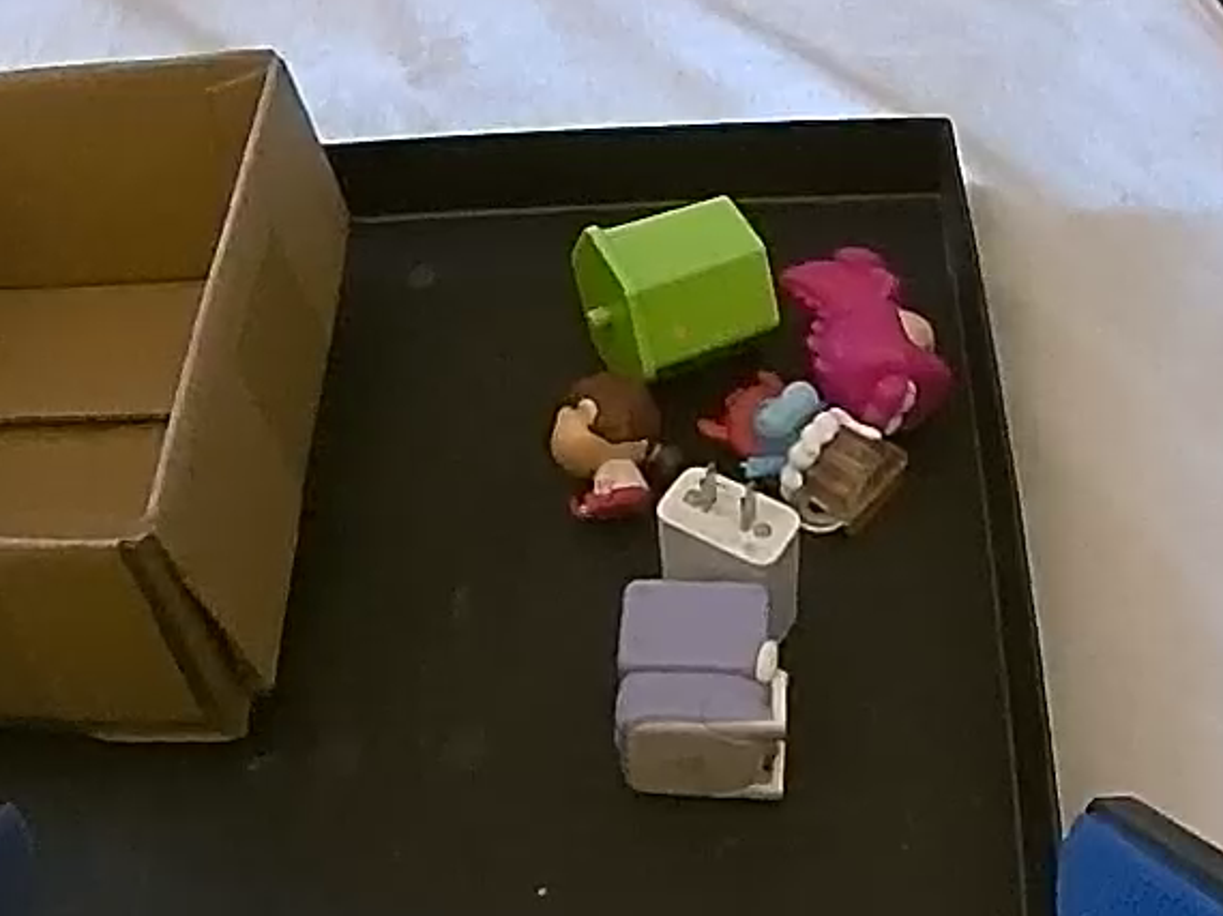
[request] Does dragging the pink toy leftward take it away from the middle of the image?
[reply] No.
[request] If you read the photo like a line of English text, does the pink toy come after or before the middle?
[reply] After.
